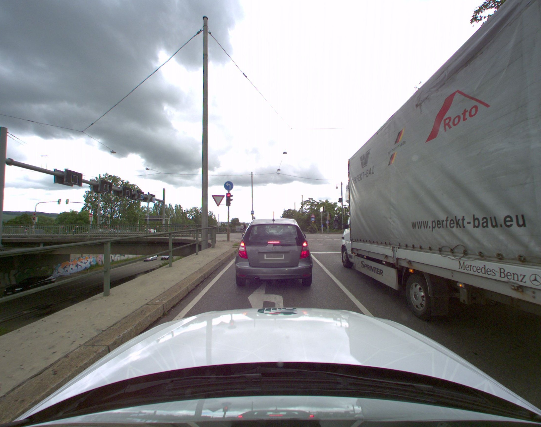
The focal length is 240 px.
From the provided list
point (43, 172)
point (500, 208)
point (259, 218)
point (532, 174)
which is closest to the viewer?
point (532, 174)

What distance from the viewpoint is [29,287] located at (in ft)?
91.8

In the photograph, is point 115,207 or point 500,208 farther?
point 115,207

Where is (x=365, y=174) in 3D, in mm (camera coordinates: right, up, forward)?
(2032, 808, 5063)

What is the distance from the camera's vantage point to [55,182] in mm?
21773

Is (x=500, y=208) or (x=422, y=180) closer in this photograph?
(x=500, y=208)

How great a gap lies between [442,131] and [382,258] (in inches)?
95.5

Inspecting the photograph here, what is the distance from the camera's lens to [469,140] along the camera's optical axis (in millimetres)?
2374

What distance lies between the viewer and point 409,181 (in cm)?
348

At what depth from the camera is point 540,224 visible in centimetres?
172

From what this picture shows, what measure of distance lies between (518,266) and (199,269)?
610cm

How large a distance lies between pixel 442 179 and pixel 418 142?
0.73m

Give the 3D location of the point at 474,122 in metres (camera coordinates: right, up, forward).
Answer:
(2.00, 0.88, 2.31)

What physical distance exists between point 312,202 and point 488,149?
74.4 meters

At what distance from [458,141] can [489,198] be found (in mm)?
707

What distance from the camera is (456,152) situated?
2.60 meters

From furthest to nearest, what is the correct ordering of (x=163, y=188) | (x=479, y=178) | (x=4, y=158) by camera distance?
(x=163, y=188) → (x=4, y=158) → (x=479, y=178)

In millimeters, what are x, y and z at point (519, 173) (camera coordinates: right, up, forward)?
(1995, 311, 1879)

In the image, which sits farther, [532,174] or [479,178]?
[479,178]

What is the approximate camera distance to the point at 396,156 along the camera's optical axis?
3.84 metres

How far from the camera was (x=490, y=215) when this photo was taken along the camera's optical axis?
2164 mm

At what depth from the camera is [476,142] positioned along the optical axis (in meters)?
2.29

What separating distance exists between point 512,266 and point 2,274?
150 feet
